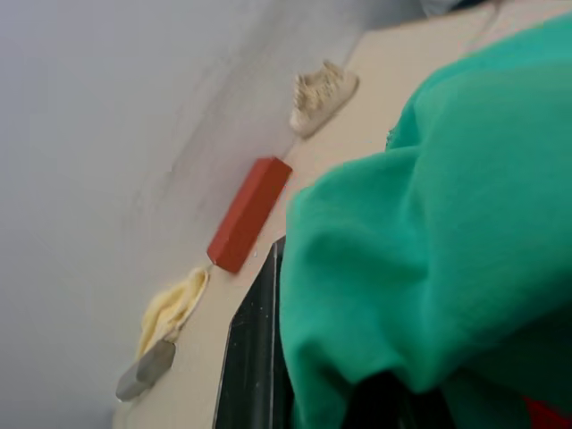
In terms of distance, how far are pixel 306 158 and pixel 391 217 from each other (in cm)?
63.1

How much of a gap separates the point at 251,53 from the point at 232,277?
463 millimetres

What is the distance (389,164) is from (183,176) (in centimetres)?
75.0

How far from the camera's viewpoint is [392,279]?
0.061 meters

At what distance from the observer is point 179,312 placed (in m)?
0.834

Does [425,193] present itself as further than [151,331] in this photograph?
No

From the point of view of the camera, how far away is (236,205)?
730 mm

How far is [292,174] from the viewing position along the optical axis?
710mm

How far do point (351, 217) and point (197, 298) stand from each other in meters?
0.830

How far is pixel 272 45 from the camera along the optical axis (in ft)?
2.358

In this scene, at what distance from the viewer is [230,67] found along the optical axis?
719mm

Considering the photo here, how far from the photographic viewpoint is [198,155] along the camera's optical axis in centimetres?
76.5

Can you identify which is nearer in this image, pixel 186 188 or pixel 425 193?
pixel 425 193

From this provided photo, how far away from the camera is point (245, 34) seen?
0.703m

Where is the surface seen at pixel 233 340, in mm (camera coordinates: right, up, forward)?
(-10, -25, 67)

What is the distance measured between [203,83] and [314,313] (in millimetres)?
739

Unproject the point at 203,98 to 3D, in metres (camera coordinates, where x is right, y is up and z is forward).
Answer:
(-0.173, 0.238, 0.729)

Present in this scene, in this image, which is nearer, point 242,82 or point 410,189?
point 410,189

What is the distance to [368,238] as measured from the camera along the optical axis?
62mm

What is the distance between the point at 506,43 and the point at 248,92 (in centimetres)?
70.3

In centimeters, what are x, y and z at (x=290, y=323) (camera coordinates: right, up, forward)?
(0.1, -1.9, 6.1)
